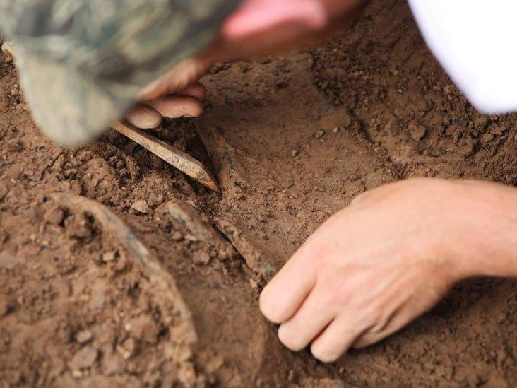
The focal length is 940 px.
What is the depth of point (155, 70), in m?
0.432
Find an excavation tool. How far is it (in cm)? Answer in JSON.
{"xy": [156, 145], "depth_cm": 55.9}
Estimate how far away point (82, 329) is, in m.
0.468
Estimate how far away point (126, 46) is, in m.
0.422
